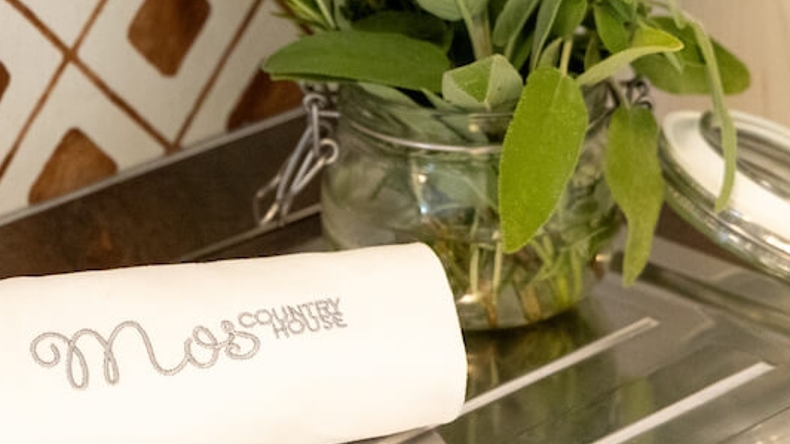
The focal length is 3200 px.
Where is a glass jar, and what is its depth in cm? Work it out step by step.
Position in the image: (461, 204)
Edge pixels: (339, 150), (603, 262)
Size in pixels = √((603 - 339)² + (262 - 150)²) = 287 px
True size ≈ 11.0 cm
Depth = focal length × true size / size in pixels = 3200 × 11.0 / 287 = 122.6 cm
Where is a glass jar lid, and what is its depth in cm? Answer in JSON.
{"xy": [786, 204], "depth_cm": 126.3}
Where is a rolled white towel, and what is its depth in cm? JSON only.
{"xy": [186, 366], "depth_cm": 114.9}
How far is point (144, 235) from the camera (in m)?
1.32
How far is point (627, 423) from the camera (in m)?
1.21
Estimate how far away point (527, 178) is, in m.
1.15
